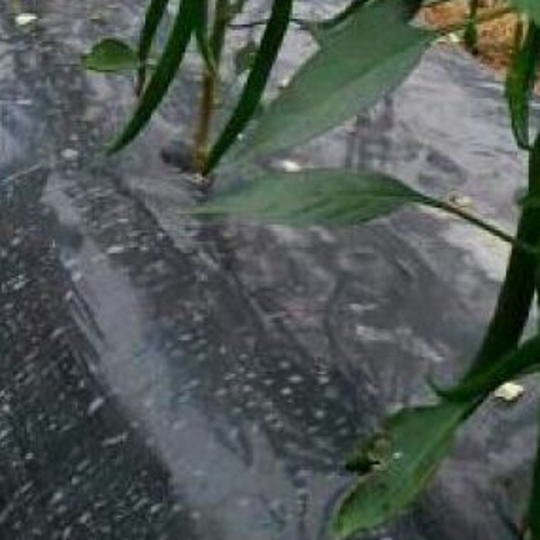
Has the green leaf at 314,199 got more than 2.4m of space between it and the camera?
no
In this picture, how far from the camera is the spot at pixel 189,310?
1.36m
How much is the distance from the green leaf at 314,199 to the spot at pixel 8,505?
0.42m
